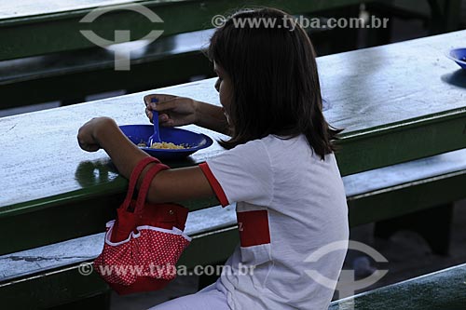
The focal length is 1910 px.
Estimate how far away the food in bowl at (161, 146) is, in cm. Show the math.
Edges: (138, 145), (184, 145)
Real size ≈ 9.7 cm
Size in the image = 184 - 138 = 46 px
Depth = focal length × real size / size in the image = 1910 × 9.7 / 46 = 402.8 cm
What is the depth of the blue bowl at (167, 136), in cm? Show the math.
Edges: (121, 130), (213, 141)
Real size ≈ 19.9 cm
Size in the image = √((213 - 121)² + (141 - 130)²) = 93 px
Depth = focal length × real size / size in the image = 1910 × 19.9 / 93 = 408.7 cm
